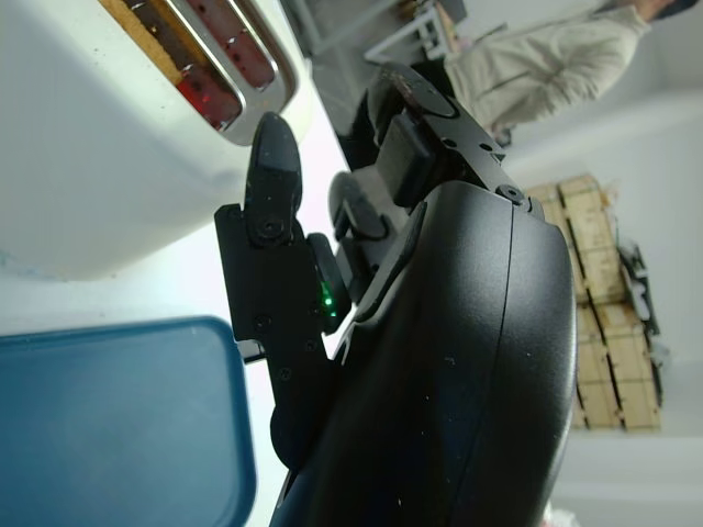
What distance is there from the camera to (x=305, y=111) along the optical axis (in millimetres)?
182

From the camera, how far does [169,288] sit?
256 mm

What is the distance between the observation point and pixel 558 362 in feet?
0.201

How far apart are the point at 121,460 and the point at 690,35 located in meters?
4.205

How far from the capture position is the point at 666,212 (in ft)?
9.035

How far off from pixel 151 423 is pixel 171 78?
0.210 m

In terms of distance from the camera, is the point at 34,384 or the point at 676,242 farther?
the point at 676,242

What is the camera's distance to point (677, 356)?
297.6 cm

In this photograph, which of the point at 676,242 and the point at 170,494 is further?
the point at 676,242

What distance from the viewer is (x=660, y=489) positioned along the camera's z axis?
7.922 feet

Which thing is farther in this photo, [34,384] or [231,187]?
[34,384]

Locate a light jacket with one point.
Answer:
(539, 67)

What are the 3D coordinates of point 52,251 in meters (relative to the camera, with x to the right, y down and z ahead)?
(-0.147, -0.004, 0.166)

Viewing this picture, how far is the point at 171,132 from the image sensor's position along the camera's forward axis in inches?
4.25

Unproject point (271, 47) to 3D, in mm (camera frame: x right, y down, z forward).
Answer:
(-39, -116, 182)

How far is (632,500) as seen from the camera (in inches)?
95.69

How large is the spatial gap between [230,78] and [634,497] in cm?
376.2

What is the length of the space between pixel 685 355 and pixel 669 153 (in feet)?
6.033
